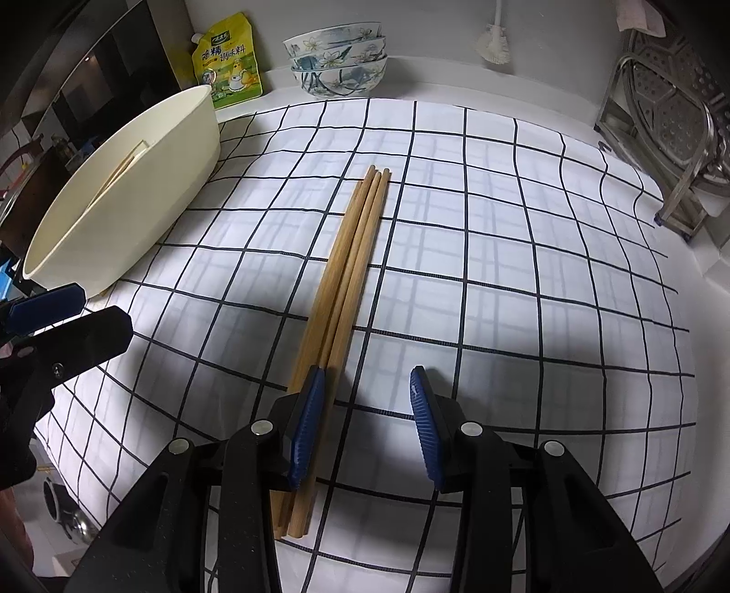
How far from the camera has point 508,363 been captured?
0.423ft

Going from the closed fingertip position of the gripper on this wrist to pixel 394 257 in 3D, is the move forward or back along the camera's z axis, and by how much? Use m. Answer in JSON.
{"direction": "forward", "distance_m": 0.033}

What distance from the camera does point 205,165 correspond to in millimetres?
198

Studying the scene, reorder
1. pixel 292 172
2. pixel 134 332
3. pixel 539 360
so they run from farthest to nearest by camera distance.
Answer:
pixel 292 172
pixel 134 332
pixel 539 360

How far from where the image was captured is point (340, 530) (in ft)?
0.327

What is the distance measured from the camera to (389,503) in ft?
0.344

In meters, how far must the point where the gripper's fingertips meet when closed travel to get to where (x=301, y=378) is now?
0.033

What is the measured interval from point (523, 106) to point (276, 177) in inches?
14.04

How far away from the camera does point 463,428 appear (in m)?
0.076

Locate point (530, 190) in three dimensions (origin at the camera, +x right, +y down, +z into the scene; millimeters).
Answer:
(133, -98, 184)

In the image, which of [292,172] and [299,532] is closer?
[299,532]

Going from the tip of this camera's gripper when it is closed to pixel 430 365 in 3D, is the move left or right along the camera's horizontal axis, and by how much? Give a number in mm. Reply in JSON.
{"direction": "right", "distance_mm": 30}

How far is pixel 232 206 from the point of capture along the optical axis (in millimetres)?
199

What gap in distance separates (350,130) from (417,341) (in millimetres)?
212

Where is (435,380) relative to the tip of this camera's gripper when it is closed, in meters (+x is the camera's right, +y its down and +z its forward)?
(0.032, -0.003, 0.000)

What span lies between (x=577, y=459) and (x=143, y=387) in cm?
26.0

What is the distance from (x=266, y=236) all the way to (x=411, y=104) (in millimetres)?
184

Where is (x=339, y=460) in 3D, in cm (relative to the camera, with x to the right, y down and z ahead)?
(-1.2, 6.9, 11.6)

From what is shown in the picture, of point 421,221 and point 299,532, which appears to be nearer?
point 299,532

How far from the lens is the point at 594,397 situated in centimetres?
11.3

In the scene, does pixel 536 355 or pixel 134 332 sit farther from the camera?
pixel 134 332

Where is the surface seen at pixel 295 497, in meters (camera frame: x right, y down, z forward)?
(-0.033, 0.086, 0.105)

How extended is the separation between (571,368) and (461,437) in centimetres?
9.8

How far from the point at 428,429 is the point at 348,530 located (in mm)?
69

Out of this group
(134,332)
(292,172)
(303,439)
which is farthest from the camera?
(292,172)

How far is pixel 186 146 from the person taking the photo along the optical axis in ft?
0.528

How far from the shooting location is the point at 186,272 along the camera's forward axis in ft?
0.565
